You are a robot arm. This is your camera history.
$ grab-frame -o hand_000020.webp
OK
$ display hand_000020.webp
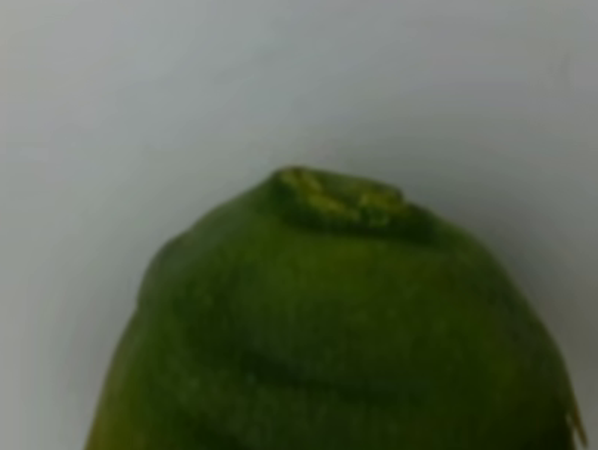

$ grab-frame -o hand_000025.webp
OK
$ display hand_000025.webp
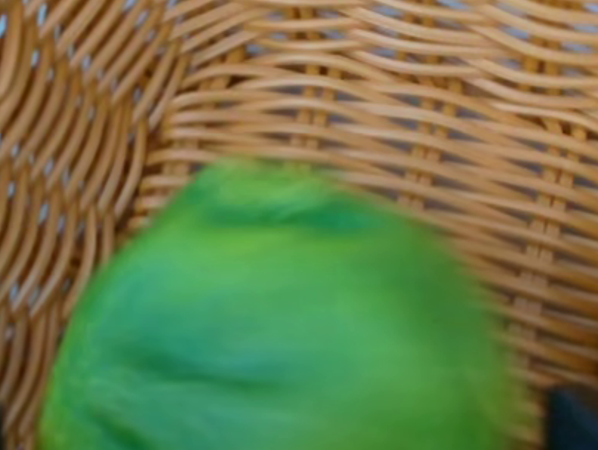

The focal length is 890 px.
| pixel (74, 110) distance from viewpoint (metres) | 0.172 |
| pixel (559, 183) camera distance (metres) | 0.189 |
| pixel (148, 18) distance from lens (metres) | 0.183 |
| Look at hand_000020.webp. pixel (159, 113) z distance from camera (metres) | 0.142 |
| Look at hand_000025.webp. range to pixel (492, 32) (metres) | 0.185 |
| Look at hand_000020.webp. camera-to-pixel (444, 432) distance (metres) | 0.098 |
